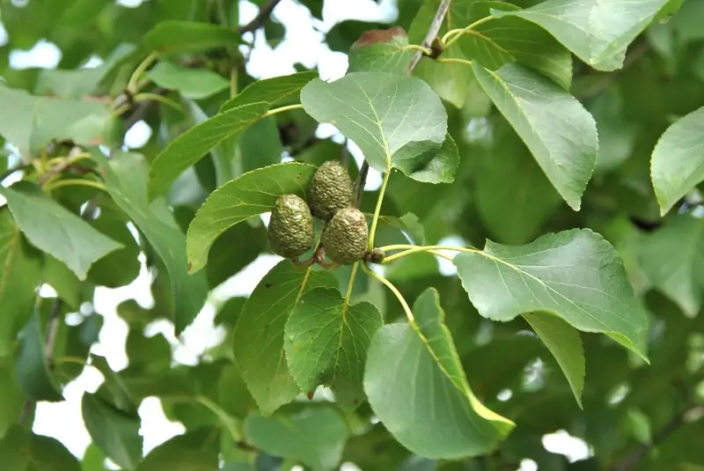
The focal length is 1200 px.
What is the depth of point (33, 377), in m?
0.60
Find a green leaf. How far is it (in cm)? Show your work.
Position in the image: (556, 283)
Opposite edges: (454, 261), (644, 312)
Size in the image = sqrt((644 - 454)^2 + (312 - 261)^2) = 197 px
Real size ≈ 7.0 cm
Depth = focal length * real size / size in the image = 1200 * 7.0 / 197 = 42.6 cm
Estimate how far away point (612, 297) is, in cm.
42.5
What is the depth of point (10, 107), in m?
0.56
